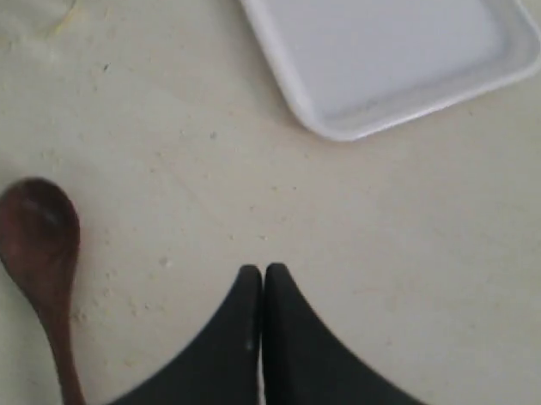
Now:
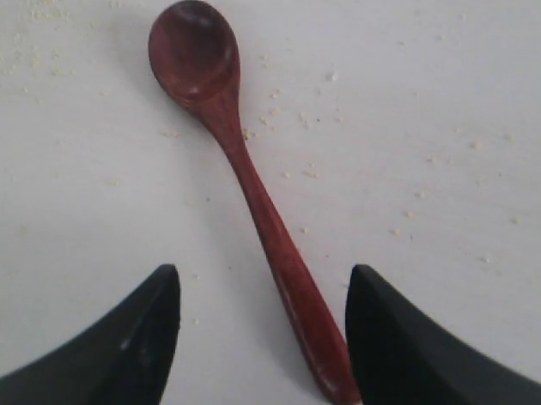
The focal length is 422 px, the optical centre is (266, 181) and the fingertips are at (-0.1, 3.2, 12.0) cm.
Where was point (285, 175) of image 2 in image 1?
[106, 361]
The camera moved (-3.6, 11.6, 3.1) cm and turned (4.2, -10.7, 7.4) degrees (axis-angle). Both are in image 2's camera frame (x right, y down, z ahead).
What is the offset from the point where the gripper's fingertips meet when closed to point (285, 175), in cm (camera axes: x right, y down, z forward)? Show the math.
In image 1: (106, 361)
Lens distortion: small
Without the rotation = (106, 361) rotated by (-4.2, 10.7, -7.4) degrees = (213, 403)
Parallax in y = 403 - 175 = 228 px
Pixels from centre = 403 - 181 = 222 px
Depth = (focal length · move down - pixels from centre · move ahead) / parallax = (422 · 11.6 - 222 · 3.1) / 228 = (4895.2 - 688.2) / 228 = 4207 / 228 = 18.5 cm
Right of the camera = (x - centre x) · depth / focal length = (285 - 266) · 18.5 / 422 = 0.8 cm
Down from the camera = (y - centre y) · depth / focal length = (175 - 181) · 18.5 / 422 = -0.3 cm
From the fingertips = (right, down, depth) - fingertips = (0.8, -0.3, 18.5) - (-0.1, 3.2, 12.0) = (0.9, -3.5, 6.5) cm
If I closed now, would that point be between the fingertips? no
